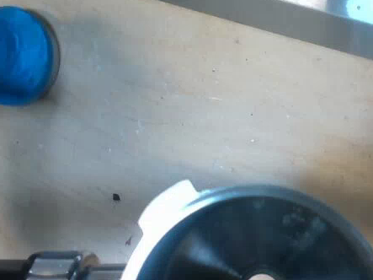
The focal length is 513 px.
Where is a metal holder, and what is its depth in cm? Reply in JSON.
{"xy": [313, 237], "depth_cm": 12.7}
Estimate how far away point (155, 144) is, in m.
0.263
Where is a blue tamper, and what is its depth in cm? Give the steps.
Location: (10, 56)
Opposite edges: (17, 6), (17, 104)
Apparent size = 104 − 6 = 98 px
Physical size ≈ 4.9 cm
Depth = focal length × physical size / apparent size = 513 × 4.9 / 98 = 25.7 cm
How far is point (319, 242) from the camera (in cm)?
12.7
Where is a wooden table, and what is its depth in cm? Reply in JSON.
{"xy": [229, 111], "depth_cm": 25.5}
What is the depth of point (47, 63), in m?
0.264
